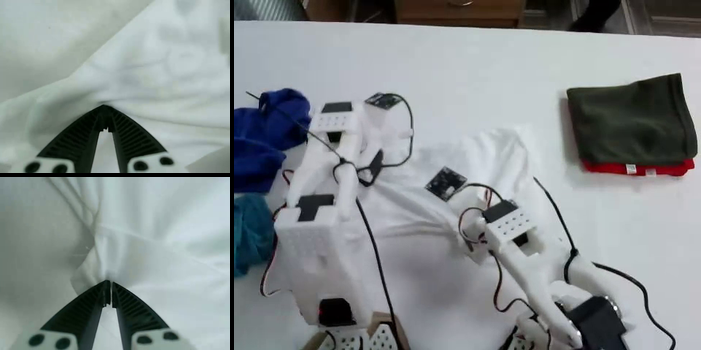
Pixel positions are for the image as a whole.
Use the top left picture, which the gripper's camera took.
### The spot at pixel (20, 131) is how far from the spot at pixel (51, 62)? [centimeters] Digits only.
8.7

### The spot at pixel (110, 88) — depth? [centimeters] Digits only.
13.6

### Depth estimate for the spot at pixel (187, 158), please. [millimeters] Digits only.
159

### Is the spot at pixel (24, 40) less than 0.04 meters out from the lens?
no

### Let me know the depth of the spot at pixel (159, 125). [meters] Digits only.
0.157

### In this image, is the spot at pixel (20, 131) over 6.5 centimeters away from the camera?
yes

